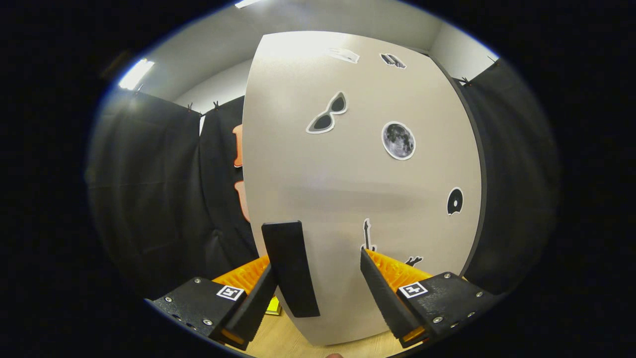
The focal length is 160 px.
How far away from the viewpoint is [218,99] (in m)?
1.101

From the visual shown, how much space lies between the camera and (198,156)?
3.115 ft

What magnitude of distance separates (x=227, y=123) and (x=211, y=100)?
2.031 ft

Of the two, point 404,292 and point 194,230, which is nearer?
point 404,292

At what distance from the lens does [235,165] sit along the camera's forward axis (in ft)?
3.061

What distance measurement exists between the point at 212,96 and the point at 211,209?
1284 millimetres

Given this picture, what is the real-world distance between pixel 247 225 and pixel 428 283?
1080 mm

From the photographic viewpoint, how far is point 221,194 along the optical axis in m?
0.975

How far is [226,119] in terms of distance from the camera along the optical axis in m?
0.969

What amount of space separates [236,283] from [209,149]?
124.7cm

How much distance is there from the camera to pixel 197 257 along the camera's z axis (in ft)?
2.495

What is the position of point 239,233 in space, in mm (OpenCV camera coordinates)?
(-565, 376, 971)

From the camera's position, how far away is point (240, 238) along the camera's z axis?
3.205ft

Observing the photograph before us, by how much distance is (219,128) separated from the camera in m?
0.986

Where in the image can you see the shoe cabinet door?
(348, 189)

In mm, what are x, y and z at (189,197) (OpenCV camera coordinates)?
(-905, 91, 837)
